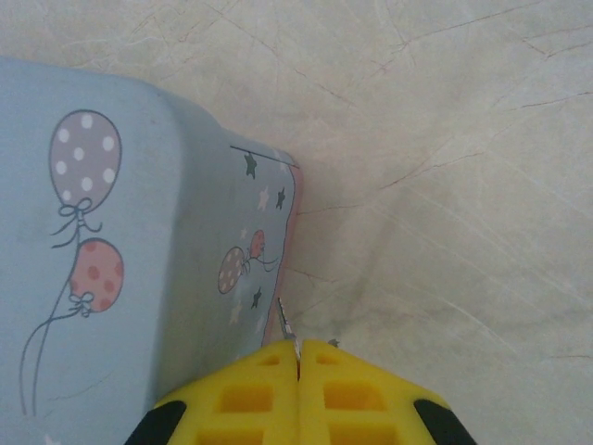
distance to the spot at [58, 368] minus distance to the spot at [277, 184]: -3.9 cm
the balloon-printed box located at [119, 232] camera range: 6.0 cm
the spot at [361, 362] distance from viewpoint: 7.8 cm
